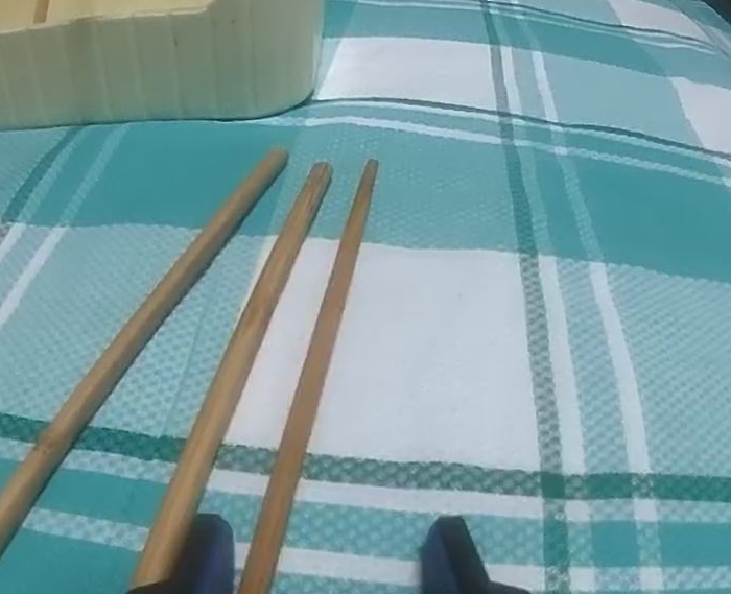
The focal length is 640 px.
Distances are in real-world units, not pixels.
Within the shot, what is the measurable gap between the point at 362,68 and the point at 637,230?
151mm

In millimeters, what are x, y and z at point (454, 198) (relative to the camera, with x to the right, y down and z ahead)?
(30, -33, 213)

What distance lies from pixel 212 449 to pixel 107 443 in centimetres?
2.5

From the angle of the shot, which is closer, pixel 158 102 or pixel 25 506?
pixel 25 506

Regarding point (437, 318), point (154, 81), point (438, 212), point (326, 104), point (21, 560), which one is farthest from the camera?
point (326, 104)

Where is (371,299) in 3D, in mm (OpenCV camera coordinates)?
(2, 1, 175)

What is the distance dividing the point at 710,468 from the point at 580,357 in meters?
0.046

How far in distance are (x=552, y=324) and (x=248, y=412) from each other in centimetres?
8.6

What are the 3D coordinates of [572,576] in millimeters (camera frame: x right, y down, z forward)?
(44, 57, 119)

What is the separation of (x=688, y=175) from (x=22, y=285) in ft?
0.823

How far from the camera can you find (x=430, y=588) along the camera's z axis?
4.32 inches

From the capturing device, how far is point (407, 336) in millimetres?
166

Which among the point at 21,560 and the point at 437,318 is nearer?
the point at 21,560

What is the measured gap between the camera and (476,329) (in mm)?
169

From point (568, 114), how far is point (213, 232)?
172 millimetres

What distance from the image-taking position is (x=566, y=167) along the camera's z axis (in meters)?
0.235

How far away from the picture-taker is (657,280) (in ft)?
0.623

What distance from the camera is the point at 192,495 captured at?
0.127m

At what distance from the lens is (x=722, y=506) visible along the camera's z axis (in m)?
0.131

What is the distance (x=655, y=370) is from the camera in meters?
0.162

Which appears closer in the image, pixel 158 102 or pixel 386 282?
pixel 386 282

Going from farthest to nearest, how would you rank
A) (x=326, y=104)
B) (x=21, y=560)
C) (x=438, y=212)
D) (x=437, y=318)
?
(x=326, y=104), (x=438, y=212), (x=437, y=318), (x=21, y=560)

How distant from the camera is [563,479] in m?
0.137
